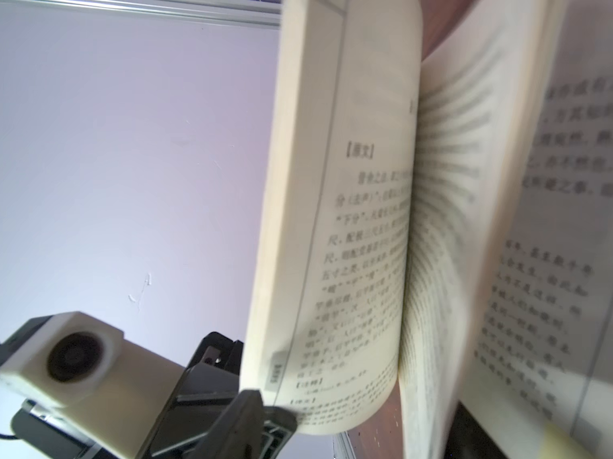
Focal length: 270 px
From the wrist camera's view, if the gripper slides right, is it moving toward or away from the book near 529,211? Answer: toward
To move the book near 529,211 closer to the middle of the picture, which way would it have to go, right or left? Answer: left
